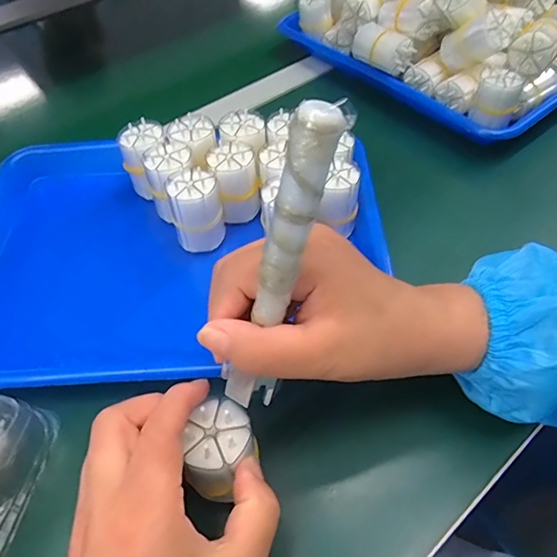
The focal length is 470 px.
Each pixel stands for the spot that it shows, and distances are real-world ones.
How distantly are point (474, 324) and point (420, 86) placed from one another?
332 mm

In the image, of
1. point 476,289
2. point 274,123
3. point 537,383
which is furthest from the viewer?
point 274,123

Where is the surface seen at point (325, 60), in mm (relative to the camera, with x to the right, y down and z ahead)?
(56, -259, 558)

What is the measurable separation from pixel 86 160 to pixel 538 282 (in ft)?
1.290

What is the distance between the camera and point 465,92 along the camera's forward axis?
0.456 m

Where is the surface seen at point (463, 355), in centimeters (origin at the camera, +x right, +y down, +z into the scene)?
(9.7, 4.1, 24.6)

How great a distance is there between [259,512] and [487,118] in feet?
1.308

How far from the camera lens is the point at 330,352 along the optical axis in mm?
214

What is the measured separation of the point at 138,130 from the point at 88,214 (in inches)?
4.21

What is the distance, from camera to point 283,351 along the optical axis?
210 mm

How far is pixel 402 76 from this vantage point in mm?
494

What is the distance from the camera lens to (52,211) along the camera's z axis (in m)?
0.444

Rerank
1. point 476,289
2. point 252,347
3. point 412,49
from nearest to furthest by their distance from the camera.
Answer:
point 252,347, point 476,289, point 412,49

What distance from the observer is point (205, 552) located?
19.4 centimetres

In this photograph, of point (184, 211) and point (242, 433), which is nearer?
point (242, 433)

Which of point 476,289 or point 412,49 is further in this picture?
point 412,49

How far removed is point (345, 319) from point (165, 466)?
0.101m

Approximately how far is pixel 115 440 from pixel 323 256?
0.129 m

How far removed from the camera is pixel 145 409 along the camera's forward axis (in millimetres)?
236

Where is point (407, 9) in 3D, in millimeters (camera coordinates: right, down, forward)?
(132, -274, 479)

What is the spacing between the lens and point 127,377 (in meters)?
0.291

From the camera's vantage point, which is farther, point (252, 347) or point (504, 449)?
point (504, 449)

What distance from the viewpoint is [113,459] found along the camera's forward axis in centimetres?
21.4
